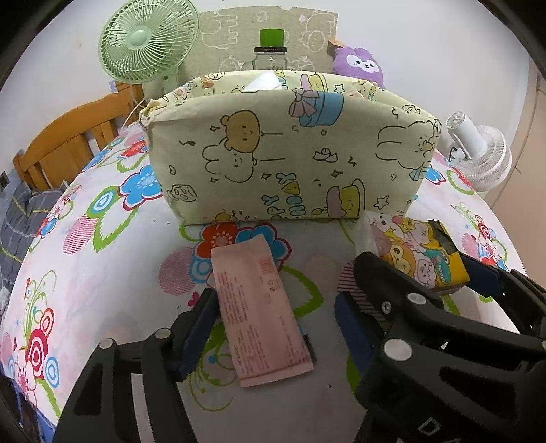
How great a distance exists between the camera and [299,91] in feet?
0.279

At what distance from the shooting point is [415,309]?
5.5cm

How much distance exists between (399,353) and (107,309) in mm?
172

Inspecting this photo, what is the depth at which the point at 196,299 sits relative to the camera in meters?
0.123

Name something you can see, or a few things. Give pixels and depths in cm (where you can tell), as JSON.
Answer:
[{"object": "green lid", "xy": [272, 39]}, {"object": "green fan", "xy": [147, 41]}, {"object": "flat pink tissue pack", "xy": [259, 307], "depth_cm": 11.6}, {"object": "bin", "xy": [290, 164], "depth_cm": 11.7}, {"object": "floral tablecloth", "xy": [102, 273], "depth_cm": 13.0}]

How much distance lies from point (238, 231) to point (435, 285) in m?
0.138

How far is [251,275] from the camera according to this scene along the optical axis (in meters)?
0.128

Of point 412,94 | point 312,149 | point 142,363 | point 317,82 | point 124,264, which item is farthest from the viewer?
point 412,94

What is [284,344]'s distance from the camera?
0.105 metres

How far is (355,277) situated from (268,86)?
0.142m

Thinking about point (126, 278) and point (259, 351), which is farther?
point (126, 278)

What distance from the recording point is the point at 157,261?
14.0 centimetres

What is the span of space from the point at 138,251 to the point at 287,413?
0.510ft

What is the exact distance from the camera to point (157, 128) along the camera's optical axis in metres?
0.086

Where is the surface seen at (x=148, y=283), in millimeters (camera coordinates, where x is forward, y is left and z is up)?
(128, 90, -32)

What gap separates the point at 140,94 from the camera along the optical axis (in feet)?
1.358

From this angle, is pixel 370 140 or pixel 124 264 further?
pixel 124 264

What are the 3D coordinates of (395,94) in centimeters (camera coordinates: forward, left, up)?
(13.4, -10.9, 13.0)
